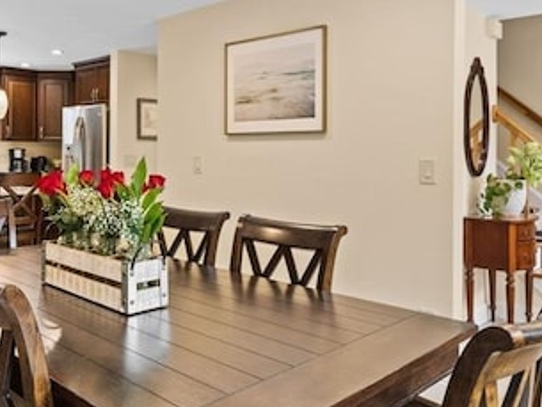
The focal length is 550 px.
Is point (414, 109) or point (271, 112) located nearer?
point (414, 109)

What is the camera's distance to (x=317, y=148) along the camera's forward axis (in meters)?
3.67

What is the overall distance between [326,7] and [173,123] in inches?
65.1

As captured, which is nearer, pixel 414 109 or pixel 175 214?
pixel 175 214

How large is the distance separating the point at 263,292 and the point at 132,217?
568 mm

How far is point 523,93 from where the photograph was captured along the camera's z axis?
558cm

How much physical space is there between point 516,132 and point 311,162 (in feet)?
5.31

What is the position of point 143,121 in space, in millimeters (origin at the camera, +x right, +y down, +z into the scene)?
(-1437, -913, 5996)

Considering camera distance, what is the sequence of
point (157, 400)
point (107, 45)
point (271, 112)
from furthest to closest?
point (107, 45) > point (271, 112) > point (157, 400)

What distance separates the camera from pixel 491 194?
364cm

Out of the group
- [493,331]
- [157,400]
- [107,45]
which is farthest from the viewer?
[107,45]

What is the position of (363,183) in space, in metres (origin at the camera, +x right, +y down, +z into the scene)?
(0.54, -0.13, 3.49)

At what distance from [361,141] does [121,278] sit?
2162 mm

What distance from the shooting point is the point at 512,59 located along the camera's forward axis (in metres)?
5.62

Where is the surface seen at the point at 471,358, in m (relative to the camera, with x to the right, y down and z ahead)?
(0.30, 0.23, 0.93)

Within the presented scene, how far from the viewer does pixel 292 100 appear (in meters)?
3.76

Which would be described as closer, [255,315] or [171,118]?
[255,315]

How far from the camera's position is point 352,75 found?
347 cm

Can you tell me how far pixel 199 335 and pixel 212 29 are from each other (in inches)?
125

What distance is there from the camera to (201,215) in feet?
8.25

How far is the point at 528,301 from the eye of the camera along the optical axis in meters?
3.99

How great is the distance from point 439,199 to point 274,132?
120 cm

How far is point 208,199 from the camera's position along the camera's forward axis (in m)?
4.33
